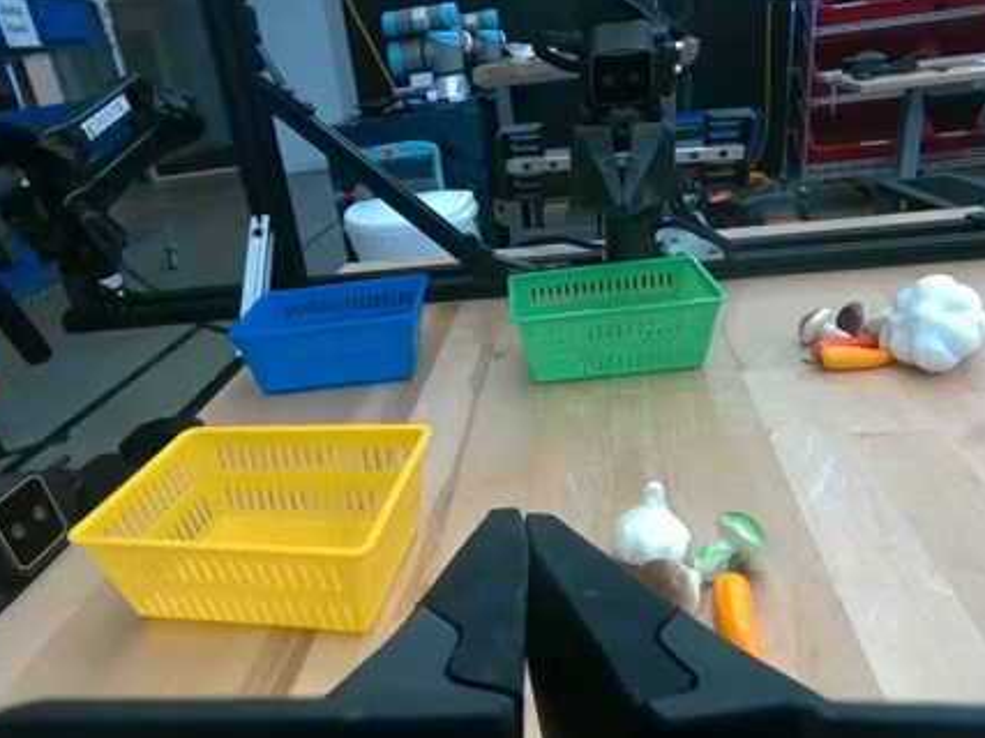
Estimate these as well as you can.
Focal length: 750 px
Input: side-to-side offset of the orange carrot near (734, 591) from fingertips
Options: right: 10.8 cm | left: 10.8 cm
Output: right: 10.8 cm
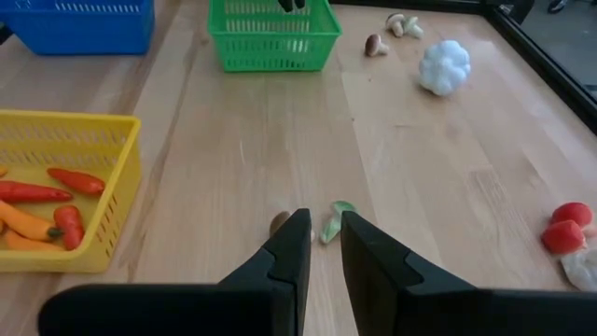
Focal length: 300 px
Input: side-to-side offset of the basket near (270, 40) from fingertips
Options: right: 4.4 cm | left: 4.4 cm
Output: left: 4.4 cm
